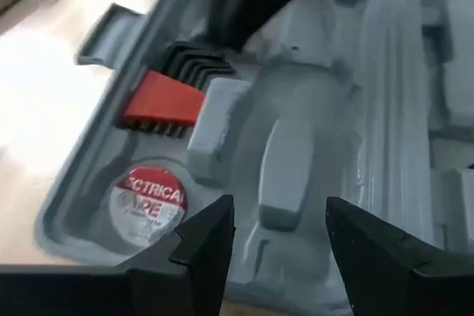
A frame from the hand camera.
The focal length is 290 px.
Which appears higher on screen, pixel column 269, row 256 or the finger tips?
The finger tips.
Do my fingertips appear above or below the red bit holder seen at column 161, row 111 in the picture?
Below.
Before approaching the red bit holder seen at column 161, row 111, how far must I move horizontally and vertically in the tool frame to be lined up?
Left 53 mm / up 31 mm.
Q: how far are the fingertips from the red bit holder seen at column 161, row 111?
72 mm.
